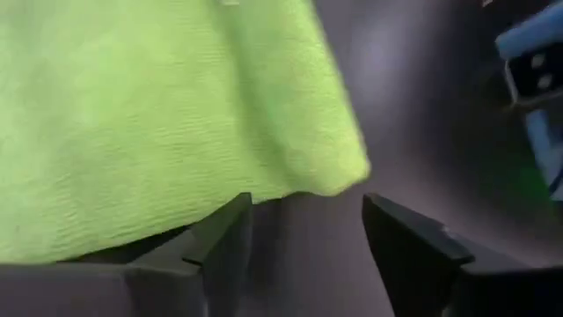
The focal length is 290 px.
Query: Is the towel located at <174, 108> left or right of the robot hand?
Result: Left.
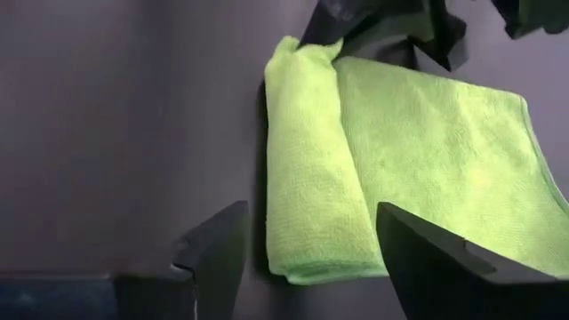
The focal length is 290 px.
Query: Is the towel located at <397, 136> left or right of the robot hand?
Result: Right.
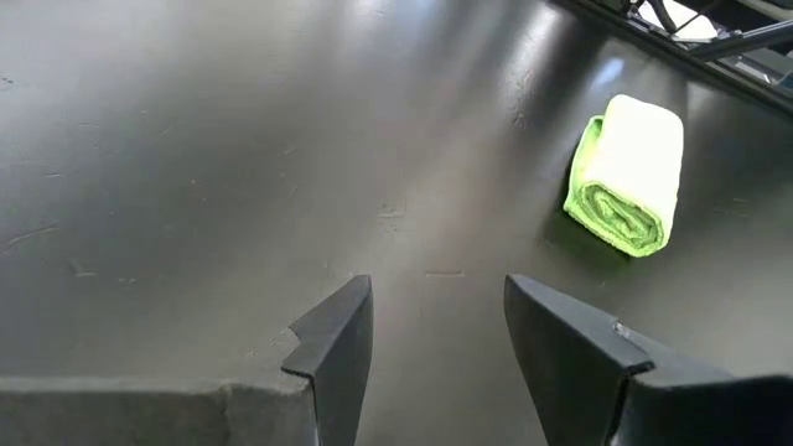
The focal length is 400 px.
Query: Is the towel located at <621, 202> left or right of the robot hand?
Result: Right.
